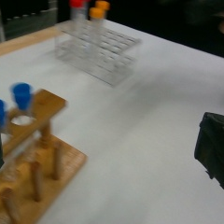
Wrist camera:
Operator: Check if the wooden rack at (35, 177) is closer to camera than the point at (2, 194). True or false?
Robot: False.
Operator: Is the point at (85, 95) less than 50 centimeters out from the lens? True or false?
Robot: True.
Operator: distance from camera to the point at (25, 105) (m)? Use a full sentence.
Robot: Seen from the camera, the point at (25, 105) lies at a depth of 0.160 meters.
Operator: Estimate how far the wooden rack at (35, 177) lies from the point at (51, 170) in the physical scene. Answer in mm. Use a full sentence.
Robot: The vector from the point at (51, 170) to the wooden rack at (35, 177) has a length of 56 millimeters.
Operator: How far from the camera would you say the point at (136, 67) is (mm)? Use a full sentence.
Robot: Looking through the camera, the point at (136, 67) is about 463 millimeters away.
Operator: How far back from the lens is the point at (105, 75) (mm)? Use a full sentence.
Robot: Along the camera's viewing axis, the point at (105, 75) is 414 millimeters out.
